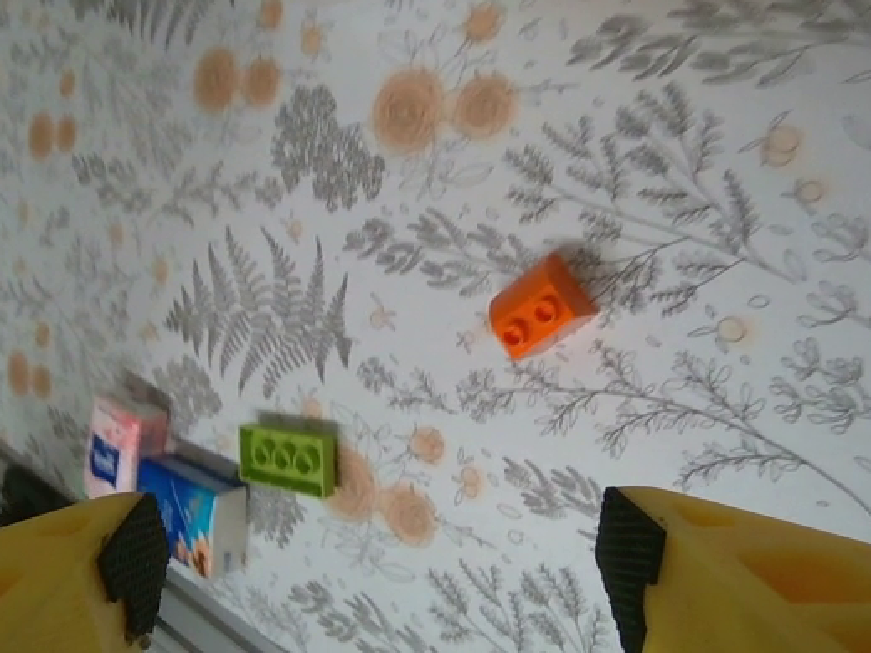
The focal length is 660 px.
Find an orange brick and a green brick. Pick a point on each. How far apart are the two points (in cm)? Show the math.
Orange brick: pixel (541, 305), depth ≈ 24.8 cm
Green brick: pixel (285, 457), depth ≈ 36.1 cm
Difference across the image ≈ 14.4 cm
Depth difference = 36.1 - 24.8 = 11.3 cm
Distance = √(difference across the image² + depth difference²) = √(14.4² + 11.3²) = 18.3 cm
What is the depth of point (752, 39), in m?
0.23
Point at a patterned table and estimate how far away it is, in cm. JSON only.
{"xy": [706, 206], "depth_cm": 24.3}
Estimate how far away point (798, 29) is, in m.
0.23
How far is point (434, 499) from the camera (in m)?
0.31
